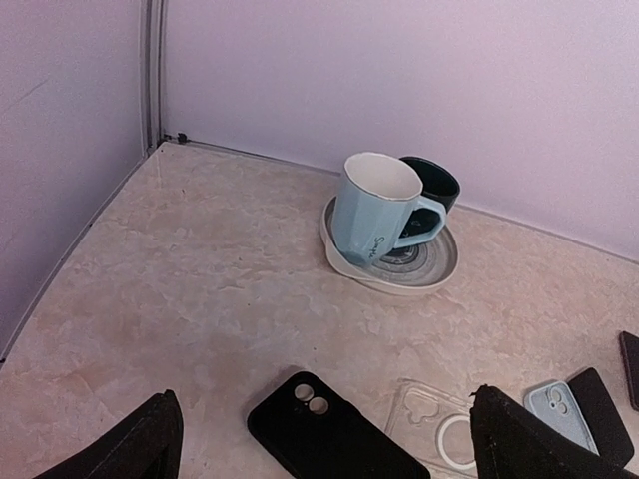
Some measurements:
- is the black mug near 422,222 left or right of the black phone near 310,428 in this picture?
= right
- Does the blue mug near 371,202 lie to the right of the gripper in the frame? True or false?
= true
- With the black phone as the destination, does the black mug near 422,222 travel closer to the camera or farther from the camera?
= closer
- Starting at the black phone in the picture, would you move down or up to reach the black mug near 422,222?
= up
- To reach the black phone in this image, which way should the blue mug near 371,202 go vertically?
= down
